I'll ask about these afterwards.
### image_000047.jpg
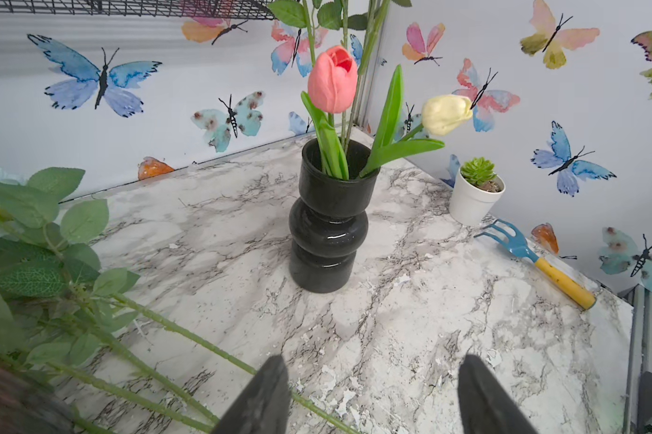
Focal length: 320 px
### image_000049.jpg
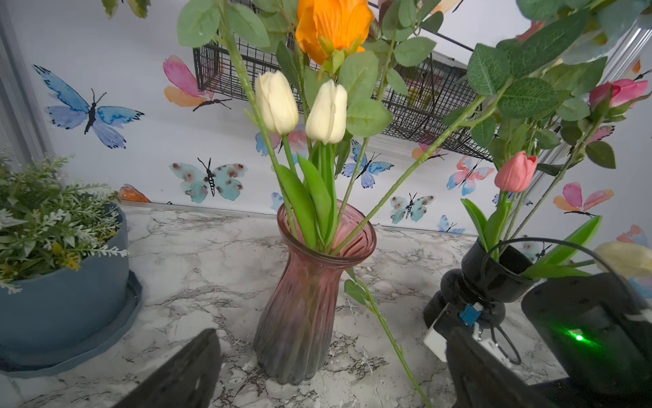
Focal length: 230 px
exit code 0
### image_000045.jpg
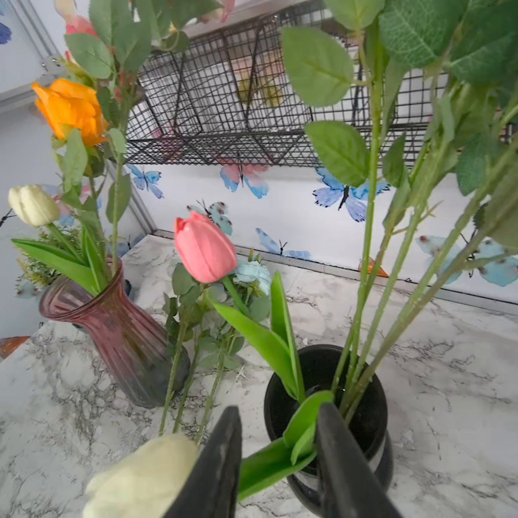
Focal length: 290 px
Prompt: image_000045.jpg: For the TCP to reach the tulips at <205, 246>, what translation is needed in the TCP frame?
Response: Travel 4.3 cm to the left, 1.2 cm up and 10.3 cm forward.

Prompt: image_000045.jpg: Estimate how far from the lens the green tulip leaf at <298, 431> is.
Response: 16.0 cm from the camera.

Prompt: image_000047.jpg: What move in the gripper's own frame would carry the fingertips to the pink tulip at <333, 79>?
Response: The pink tulip at <333, 79> is 2.3 cm to the left, 5.4 cm up and 15.4 cm forward.

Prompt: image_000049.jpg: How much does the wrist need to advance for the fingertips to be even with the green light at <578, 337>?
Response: 3.7 cm along the approach axis.

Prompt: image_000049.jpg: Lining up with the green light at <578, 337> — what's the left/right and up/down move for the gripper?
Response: 16.8 cm to the right and 5.3 cm down, roughly.

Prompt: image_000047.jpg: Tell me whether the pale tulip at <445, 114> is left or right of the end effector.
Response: Should be right.

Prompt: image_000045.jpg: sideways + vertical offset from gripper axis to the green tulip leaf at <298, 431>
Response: Jog 1.4 cm to the right and 6.3 cm down.

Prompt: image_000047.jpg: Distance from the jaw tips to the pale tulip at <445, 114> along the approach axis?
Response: 19.9 cm along the approach axis.

